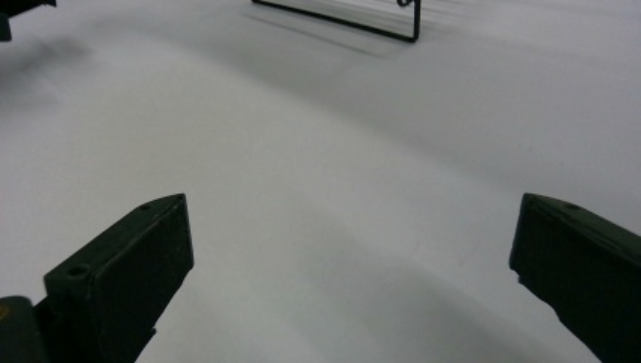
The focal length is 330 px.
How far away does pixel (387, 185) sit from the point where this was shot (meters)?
Estimated at 0.167m.

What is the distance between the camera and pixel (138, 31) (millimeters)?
349mm.

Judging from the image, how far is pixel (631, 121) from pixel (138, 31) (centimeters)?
It comes to 41.9cm.

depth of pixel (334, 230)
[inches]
Looks like 6.2in.

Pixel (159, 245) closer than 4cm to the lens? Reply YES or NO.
NO

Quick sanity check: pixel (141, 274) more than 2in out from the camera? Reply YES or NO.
YES

